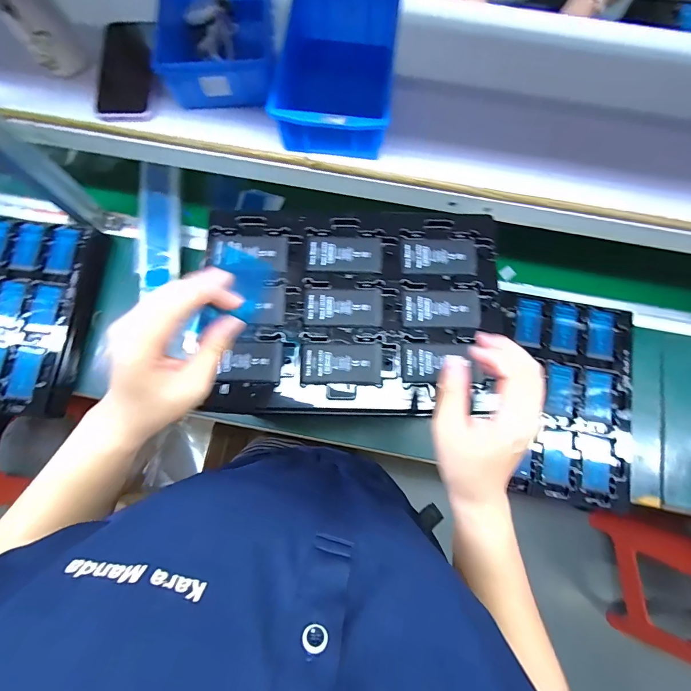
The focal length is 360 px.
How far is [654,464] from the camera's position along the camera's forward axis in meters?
0.589

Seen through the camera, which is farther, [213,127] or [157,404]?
[213,127]

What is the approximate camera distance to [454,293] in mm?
409

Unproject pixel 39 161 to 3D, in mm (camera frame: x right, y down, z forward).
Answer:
(-455, -274, 541)

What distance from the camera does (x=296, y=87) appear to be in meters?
0.490

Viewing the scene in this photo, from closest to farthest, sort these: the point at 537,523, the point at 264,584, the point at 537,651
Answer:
the point at 264,584 < the point at 537,651 < the point at 537,523

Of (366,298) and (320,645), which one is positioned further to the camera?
(366,298)

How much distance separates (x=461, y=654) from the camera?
19.5 centimetres

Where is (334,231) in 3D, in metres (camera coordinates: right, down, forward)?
(-0.012, -0.132, 0.423)

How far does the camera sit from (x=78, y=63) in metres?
0.469

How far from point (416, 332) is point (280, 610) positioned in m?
0.284

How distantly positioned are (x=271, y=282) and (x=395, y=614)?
32.2 cm

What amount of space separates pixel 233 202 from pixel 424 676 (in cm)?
72.3

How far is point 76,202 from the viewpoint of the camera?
609 millimetres

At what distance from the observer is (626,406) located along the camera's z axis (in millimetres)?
600

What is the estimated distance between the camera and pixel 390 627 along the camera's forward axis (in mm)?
192

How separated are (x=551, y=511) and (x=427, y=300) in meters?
1.295

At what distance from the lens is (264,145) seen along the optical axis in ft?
1.729

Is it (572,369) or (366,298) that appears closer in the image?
(366,298)

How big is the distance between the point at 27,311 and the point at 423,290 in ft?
2.155

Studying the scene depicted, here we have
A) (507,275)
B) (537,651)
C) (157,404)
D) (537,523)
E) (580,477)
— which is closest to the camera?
(157,404)

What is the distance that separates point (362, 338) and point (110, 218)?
1.876 feet

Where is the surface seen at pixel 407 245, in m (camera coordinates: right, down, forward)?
(0.071, -0.115, 0.418)
